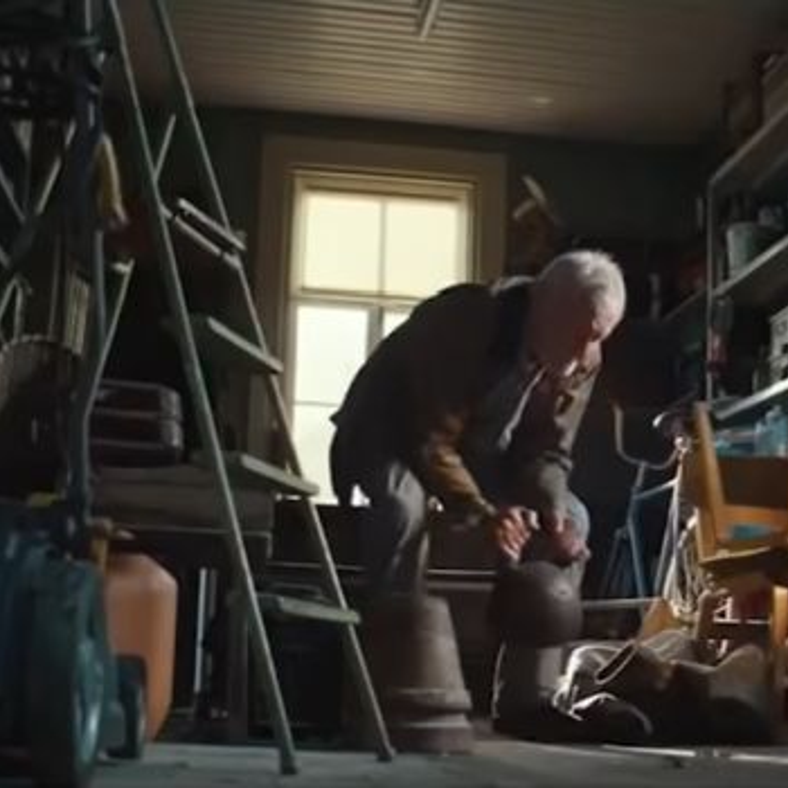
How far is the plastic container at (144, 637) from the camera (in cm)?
249.4
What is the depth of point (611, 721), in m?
3.227
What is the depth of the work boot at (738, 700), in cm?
330.7
